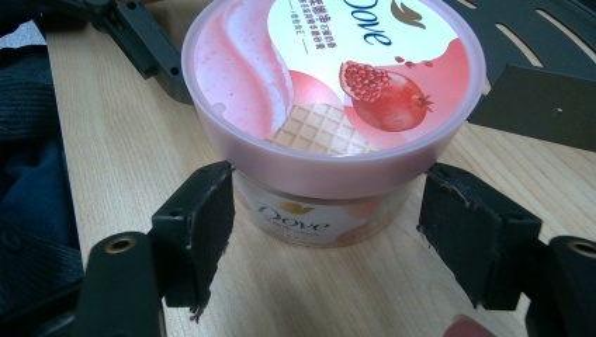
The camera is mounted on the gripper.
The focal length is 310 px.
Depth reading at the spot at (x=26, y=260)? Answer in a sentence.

It's roughly 14.9 centimeters from the lens.

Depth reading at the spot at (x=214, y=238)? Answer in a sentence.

It's roughly 7.4 centimeters from the lens.

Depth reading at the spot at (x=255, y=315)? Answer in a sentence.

It's roughly 11.9 centimeters from the lens.

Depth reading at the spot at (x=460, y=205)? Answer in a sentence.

It's roughly 7.6 centimeters from the lens.

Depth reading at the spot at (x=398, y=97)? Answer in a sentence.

It's roughly 7.5 centimeters from the lens.

